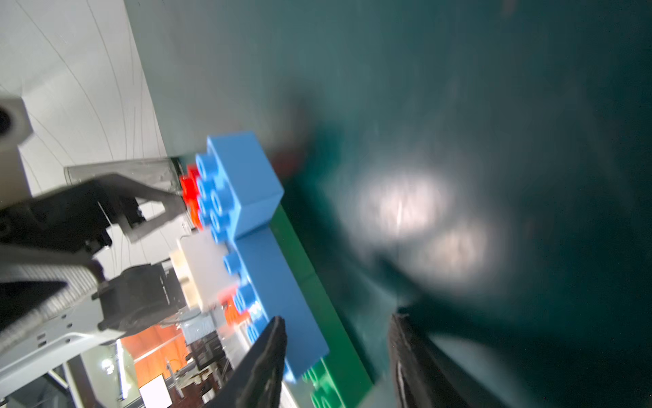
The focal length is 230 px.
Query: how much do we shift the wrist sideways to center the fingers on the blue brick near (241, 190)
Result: Best guess: 34 millimeters to the left.
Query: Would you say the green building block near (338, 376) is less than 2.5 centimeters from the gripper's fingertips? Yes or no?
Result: no
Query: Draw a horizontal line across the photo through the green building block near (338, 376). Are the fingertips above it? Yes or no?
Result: Yes.
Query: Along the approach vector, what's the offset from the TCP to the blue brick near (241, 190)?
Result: Roughly 17 millimeters ahead of the tips.
